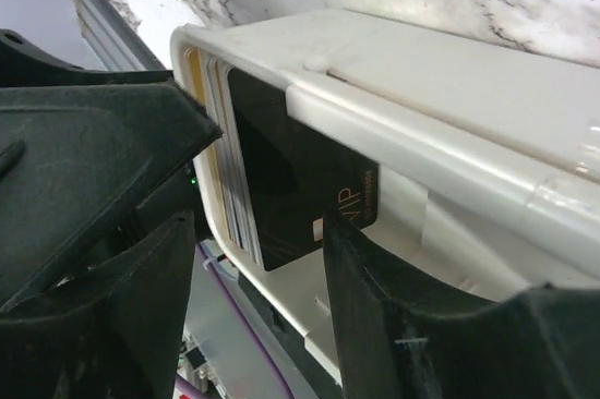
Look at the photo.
If the gripper were to line up with the dark card near 303,174, would it shift left or right? Answer: right
In gripper-forward terms, how far away is the dark card near 303,174 from the tips? Use m. Answer: 0.015
